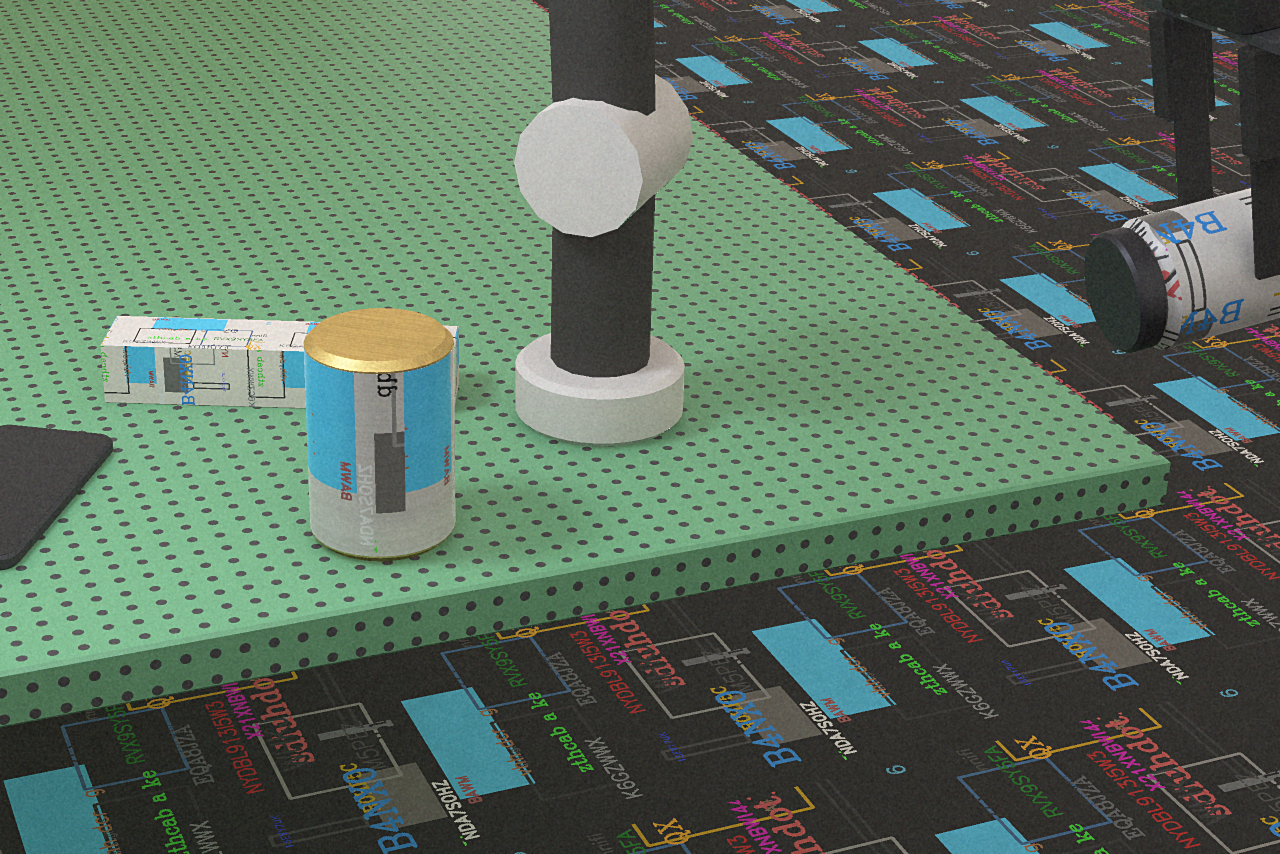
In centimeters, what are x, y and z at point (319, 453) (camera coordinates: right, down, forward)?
(-15.9, 1.3, 113.6)

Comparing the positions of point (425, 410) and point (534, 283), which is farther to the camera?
point (534, 283)

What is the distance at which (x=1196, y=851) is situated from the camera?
2.080m

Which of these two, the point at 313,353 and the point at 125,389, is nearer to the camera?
the point at 313,353

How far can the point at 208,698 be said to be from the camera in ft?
7.418

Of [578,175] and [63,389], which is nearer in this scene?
[578,175]

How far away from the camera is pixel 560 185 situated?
1.222m

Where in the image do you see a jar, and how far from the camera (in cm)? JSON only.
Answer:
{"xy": [1179, 276], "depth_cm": 110.6}

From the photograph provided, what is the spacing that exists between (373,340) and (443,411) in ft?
0.161

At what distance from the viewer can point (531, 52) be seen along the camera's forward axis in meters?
1.959

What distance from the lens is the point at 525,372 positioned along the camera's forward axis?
1.285m

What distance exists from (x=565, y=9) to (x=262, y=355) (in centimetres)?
26.8

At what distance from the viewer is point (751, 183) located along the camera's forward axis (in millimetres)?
1677

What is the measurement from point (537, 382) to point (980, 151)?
2676 mm

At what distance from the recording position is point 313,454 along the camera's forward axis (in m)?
1.142

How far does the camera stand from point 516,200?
5.347 feet

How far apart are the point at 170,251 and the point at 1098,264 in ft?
2.172

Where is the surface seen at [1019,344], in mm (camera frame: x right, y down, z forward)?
(514, -112, 3111)
